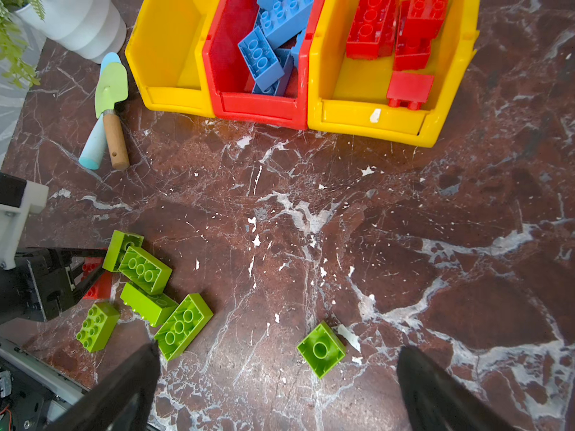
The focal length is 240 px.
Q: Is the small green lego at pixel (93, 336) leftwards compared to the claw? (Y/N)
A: Y
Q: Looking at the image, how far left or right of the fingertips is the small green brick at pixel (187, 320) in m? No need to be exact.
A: Left by 0.09 m
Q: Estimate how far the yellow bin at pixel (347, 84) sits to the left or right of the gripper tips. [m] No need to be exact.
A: Right by 0.09 m
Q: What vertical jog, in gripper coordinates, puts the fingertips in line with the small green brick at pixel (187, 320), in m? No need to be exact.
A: Down by 0.13 m
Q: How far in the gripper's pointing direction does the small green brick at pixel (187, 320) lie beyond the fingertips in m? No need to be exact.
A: 0.13 m
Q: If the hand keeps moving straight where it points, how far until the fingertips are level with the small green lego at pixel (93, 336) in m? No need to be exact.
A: 0.15 m
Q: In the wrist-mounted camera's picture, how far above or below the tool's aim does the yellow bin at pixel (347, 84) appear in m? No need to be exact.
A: Up by 0.09 m
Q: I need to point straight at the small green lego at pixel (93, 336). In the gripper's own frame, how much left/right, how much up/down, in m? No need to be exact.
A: Left by 0.23 m, down by 0.18 m
